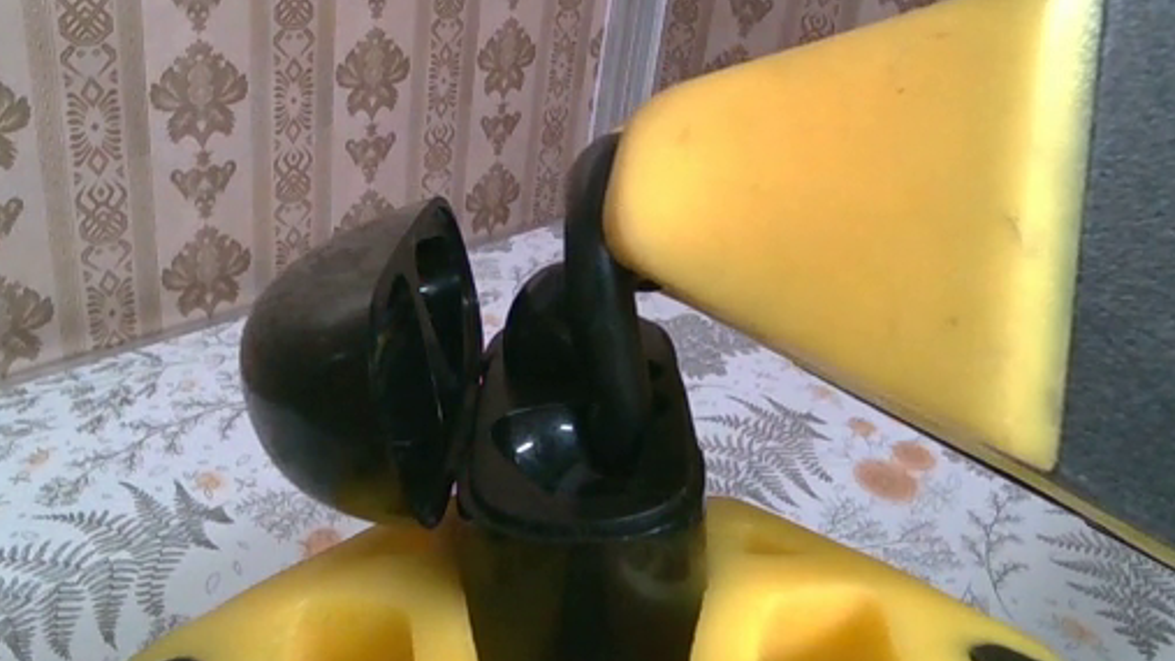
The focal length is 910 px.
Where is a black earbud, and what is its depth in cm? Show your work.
Location: (606, 300)
Edges: (584, 149), (622, 467)
Size in pixels = sqrt((622 - 584)^2 + (467 - 149)^2) = 320 px
Physical size: about 3.0 cm
Distance from the camera = focal length * physical size / size in pixels = 910 * 3.0 / 320 = 8.5 cm
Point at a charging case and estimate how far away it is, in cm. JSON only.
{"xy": [578, 555], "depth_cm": 6.4}
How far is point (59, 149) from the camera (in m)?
0.564
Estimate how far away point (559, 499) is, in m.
0.067
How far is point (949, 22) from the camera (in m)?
0.063
